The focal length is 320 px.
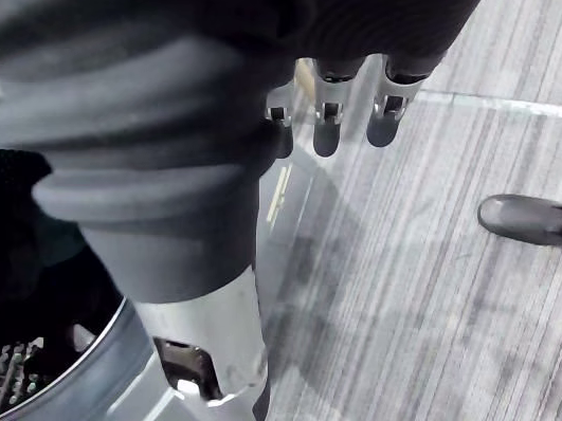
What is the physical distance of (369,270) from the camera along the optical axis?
0.58 meters

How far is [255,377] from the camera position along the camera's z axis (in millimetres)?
66

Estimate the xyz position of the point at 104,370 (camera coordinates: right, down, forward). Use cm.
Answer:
(-20.5, 18.6, 37.2)

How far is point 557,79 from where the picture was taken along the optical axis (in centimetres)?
50.4

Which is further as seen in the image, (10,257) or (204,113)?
(10,257)

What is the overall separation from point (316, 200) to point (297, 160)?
0.347 feet

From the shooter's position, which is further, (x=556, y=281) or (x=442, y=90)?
(x=442, y=90)

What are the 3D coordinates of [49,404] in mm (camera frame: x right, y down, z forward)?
(-245, 206, 338)

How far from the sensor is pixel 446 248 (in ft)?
1.76

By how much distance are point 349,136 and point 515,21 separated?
0.33 meters

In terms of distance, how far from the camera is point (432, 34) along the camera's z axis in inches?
3.36

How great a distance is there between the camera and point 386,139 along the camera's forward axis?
0.592 ft

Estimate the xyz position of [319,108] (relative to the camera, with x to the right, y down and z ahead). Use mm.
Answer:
(19, -51, 161)

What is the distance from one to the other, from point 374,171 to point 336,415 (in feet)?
1.45

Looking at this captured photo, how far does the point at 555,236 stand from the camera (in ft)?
1.50

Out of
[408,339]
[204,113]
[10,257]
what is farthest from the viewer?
[408,339]

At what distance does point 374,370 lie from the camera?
0.55m

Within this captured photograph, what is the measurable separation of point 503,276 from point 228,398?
0.57 metres

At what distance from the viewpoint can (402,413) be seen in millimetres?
522

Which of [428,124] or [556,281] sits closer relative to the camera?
[556,281]

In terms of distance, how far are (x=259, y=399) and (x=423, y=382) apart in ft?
1.83

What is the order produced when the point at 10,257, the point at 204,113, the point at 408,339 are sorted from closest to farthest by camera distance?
the point at 204,113 < the point at 10,257 < the point at 408,339

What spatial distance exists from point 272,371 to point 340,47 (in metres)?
0.65
